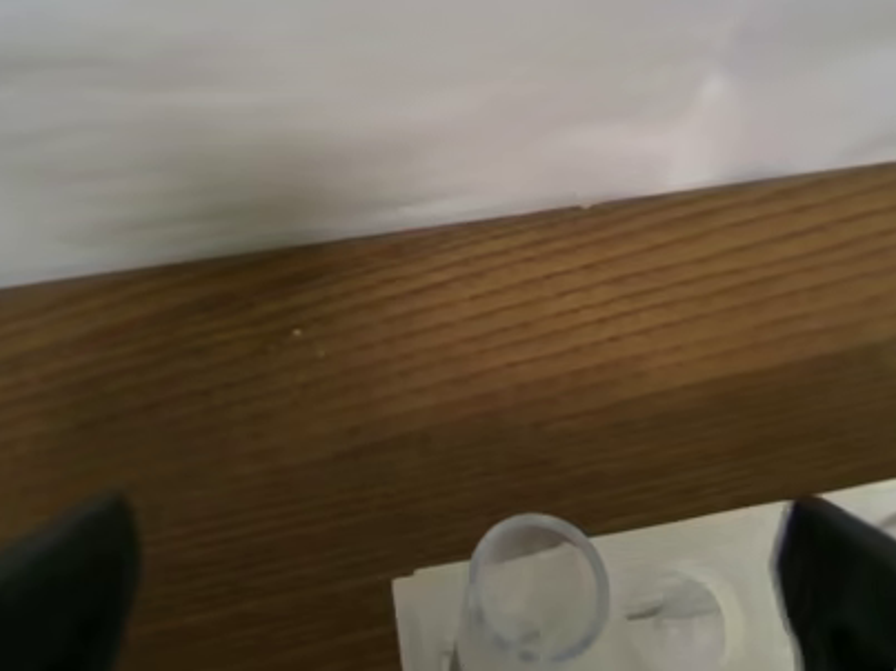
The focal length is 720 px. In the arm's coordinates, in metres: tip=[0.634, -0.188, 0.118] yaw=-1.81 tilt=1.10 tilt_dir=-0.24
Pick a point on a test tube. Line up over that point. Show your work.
Test tube: pixel (534, 587)
Going straight down, the gripper lands at: (450, 670)
Gap right in the image: about 0.023 m
Gap up in the image: about 0.020 m
Image right, in the arm's axes = (cos(yaw), sin(yaw)) = (cos(-1.81), sin(-1.81)) = (-0.237, -0.972)
Image up, in the arm's axes = (-sin(yaw), cos(yaw)) = (0.972, -0.237)
Move = gap right * image right + gap up * image up = 0.023 * (-0.237, -0.972) + 0.020 * (0.972, -0.237) = (0.014, -0.027) m
New position = tip + move = (0.634, -0.188) + (0.014, -0.027) = (0.648, -0.215) m
Length of the move = sqrt(0.014^2 + (-0.027)^2) = 0.030 m
Lined up to begin with (within 0.02 m)? 0.030 >= 0.02, so no
